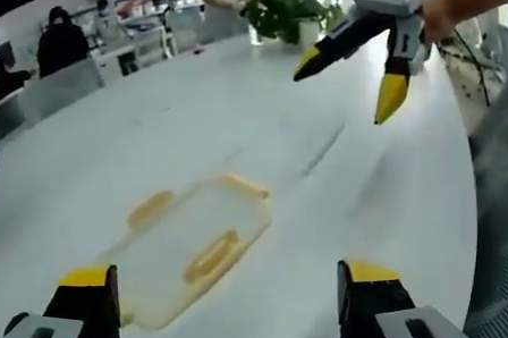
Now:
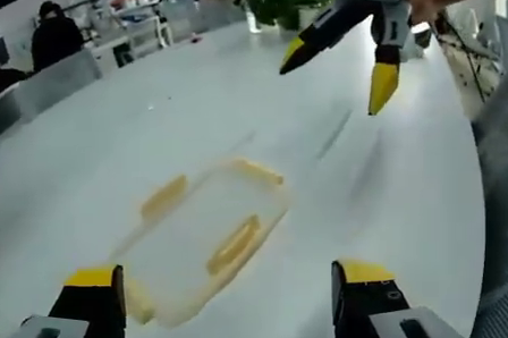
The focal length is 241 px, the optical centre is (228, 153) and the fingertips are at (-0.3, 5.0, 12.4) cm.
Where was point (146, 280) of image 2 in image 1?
[127, 286]
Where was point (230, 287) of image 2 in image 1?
[208, 297]
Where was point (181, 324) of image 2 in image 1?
[160, 330]
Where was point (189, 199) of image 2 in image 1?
[175, 210]
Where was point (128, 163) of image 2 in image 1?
[123, 173]
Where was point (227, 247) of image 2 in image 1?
[203, 259]
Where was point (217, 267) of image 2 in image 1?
[194, 277]
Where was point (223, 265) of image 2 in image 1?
[201, 276]
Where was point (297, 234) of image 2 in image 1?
[280, 246]
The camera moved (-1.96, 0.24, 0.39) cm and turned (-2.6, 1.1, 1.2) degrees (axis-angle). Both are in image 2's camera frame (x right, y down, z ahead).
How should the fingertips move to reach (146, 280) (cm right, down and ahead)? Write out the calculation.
Match in image 1: (127, 286)
Lens distortion: too large to triangulate
Depth ≈ 18.8 cm
Right of the camera ≈ -7.4 cm
Down from the camera ≈ 11.5 cm
From the fingertips = (right, down, depth) − fingertips = (-7.4, 11.5, 18.8) − (-0.3, 5.0, 12.4) = (-7.1, 6.5, 6.4) cm
Is that point where the fingertips would close? no
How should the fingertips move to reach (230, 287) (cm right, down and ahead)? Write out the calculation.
Match in image 1: (208, 297)
Lens distortion: too large to triangulate
Depth ≈ 17.4 cm
Right of the camera ≈ 0.2 cm
Down from the camera ≈ 10.8 cm
From the fingertips = (right, down, depth) − fingertips = (0.2, 10.8, 17.4) − (-0.3, 5.0, 12.4) = (0.5, 5.8, 5.0) cm
Is that point where the fingertips would close? no
